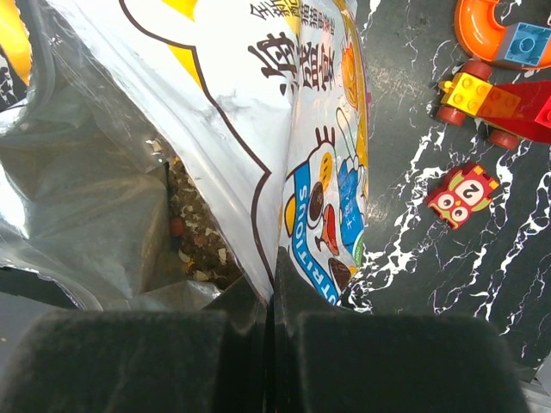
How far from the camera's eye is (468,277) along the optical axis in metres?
0.431

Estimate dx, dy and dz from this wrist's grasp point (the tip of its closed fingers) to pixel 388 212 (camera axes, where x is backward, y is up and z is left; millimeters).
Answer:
(-264, 16, -139)

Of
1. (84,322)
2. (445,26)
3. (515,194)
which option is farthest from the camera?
(515,194)

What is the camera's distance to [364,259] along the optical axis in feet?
1.427

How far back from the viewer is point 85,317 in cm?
3.4

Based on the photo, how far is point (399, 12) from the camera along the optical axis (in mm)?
343

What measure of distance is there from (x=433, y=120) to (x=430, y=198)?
0.088 metres

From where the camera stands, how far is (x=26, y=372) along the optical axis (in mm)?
30

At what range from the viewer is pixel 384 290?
0.447 metres

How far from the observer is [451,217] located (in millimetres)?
388

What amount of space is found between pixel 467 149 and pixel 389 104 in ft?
0.338

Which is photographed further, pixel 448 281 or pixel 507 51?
pixel 448 281

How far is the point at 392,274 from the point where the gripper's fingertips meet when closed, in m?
0.334

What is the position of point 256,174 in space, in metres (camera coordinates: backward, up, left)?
(-0.110, 0.012, 0.006)

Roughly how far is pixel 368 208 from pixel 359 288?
0.113 meters

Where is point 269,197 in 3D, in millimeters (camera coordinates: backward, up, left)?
(-113, 4, 2)

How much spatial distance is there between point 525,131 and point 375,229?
7.19 inches

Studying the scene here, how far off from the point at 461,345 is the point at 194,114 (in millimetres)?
92

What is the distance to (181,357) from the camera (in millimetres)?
31

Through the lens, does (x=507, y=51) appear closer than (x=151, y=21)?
No

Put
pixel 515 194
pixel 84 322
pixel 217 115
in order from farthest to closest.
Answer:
pixel 515 194
pixel 217 115
pixel 84 322

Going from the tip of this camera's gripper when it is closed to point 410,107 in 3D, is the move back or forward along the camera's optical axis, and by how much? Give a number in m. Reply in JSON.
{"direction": "forward", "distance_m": 0.222}

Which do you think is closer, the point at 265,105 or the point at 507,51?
the point at 265,105

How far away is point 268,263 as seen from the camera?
0.354ft

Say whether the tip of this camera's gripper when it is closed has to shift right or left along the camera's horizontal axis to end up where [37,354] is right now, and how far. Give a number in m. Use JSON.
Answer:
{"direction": "left", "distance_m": 0.021}

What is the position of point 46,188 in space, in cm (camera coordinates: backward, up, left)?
(-18.9, 1.2, 13.0)

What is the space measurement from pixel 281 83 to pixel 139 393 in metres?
0.109
